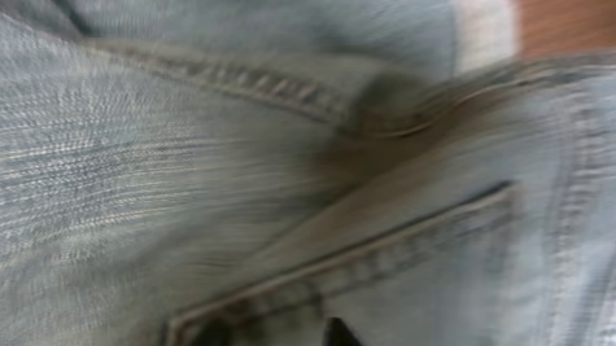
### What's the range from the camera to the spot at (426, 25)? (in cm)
Its depth is about 18.5 cm.

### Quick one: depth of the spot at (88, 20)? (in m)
Close to 0.125 m.

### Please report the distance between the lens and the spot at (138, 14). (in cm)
Looks like 13.0 cm.

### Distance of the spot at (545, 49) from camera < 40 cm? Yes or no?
Yes

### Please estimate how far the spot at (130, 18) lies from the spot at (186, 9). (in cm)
Approximately 1.8 cm.

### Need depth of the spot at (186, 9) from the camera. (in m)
It's roughly 0.135 m from the lens.

